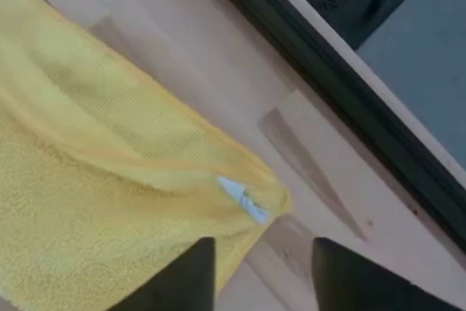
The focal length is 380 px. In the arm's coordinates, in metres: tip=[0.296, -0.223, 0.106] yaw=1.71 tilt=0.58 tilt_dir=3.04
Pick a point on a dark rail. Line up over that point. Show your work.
Dark rail: pixel (343, 78)
Going straight down, the gripper lands at: (215, 258)
Error right in the picture ≈ 0.082 m
Error up in the picture ≈ 0.114 m
Picture right, in the arm's axes = (cos(yaw), sin(yaw)) = (cos(1.71), sin(1.71)) = (-0.139, 0.990)
Picture up, in the arm's axes = (-sin(yaw), cos(yaw)) = (-0.990, -0.139)
Move = error right · picture right + error up · picture up = 0.082 · (-0.139, 0.990) + 0.114 · (-0.990, -0.139) = (-0.124, 0.065) m
Target = tip + move = (0.296, -0.223) + (-0.124, 0.065) = (0.172, -0.158) m
Length of the move = √((-0.124)² + 0.065²) = 0.140 m
Already lined up (within 0.02 m)? 0.140 ≥ 0.02, so no
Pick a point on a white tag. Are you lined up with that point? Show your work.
White tag: pixel (238, 195)
Going straight down, the gripper lands at: (215, 258)
Error right in the picture ≈ 0.013 m
Error up in the picture ≈ 0.036 m
Picture right, in the arm's axes = (cos(yaw), sin(yaw)) = (cos(1.71), sin(1.71)) = (-0.139, 0.990)
Picture up, in the arm's axes = (-sin(yaw), cos(yaw)) = (-0.990, -0.139)
Move = error right · picture right + error up · picture up = 0.013 · (-0.139, 0.990) + 0.036 · (-0.990, -0.139) = (-0.037, 0.008) m
Target = tip + move = (0.296, -0.223) + (-0.037, 0.008) = (0.259, -0.215) m
Length of the move = √((-0.037)² + 0.008²) = 0.038 m
Lined up (within 0.02 m)? 0.038 ≥ 0.02, so no
